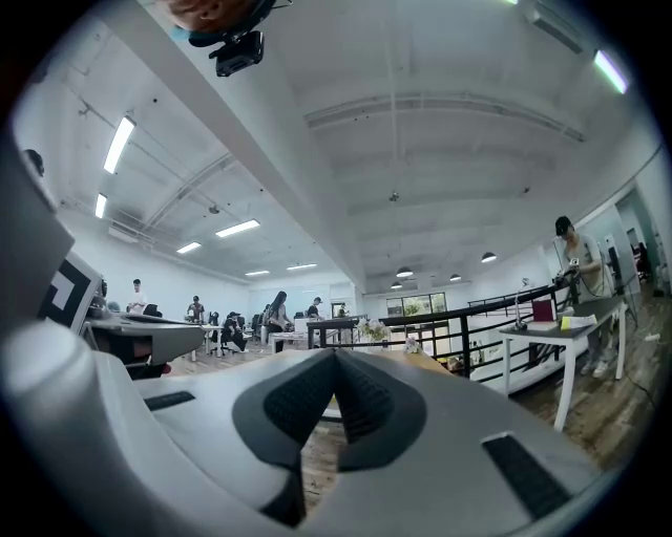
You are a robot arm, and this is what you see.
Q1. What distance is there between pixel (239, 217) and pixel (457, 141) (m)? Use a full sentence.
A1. A straight line from pixel (239, 217) to pixel (457, 141) would be 4.67 m long.

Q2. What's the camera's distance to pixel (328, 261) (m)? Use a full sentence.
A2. The estimated depth of pixel (328, 261) from the camera is 6.09 m.

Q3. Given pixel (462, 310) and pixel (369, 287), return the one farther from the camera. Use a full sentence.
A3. Given pixel (462, 310) and pixel (369, 287), the farther one from the lens is pixel (369, 287).

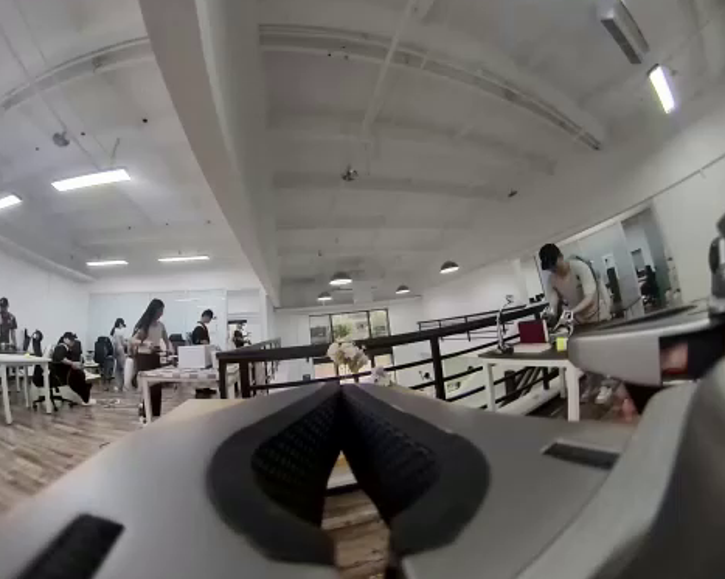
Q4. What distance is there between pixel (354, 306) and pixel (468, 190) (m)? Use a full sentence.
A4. A straight line from pixel (354, 306) to pixel (468, 190) would be 3.73 m long.

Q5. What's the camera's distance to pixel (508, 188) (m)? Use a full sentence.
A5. The estimated depth of pixel (508, 188) from the camera is 4.52 m.

